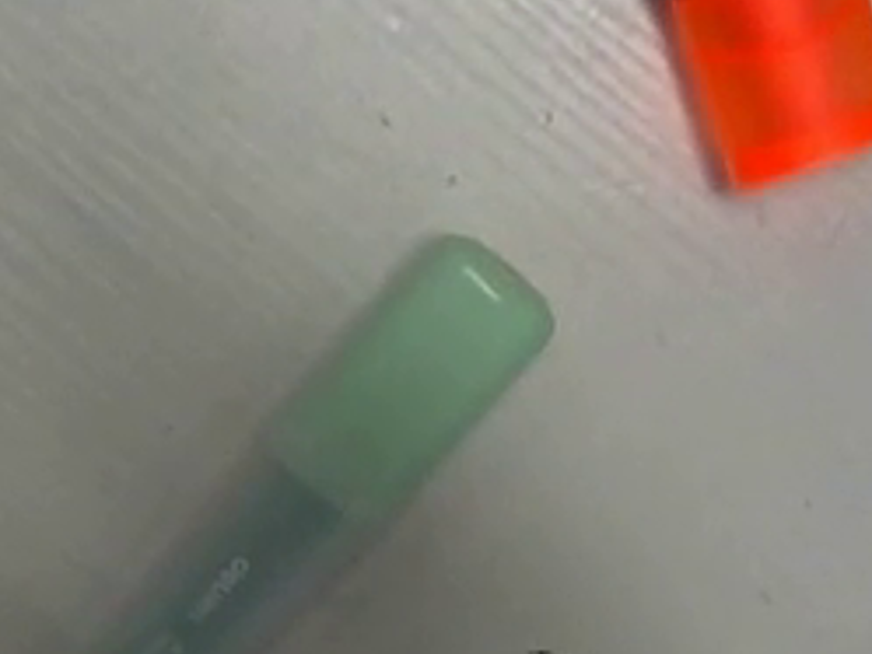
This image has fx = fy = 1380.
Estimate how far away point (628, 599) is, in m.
0.238
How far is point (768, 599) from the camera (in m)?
0.236
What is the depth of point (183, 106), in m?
0.220
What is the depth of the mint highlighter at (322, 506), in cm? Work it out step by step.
Physical size: about 2.3 cm
Endpoints: (257, 449), (365, 544)
Size in the image = sqrt((365 - 257)^2 + (544 - 449)^2) = 144 px
Distance = focal length * physical size / size in the image = 1380 * 2.3 / 144 = 22.0 cm
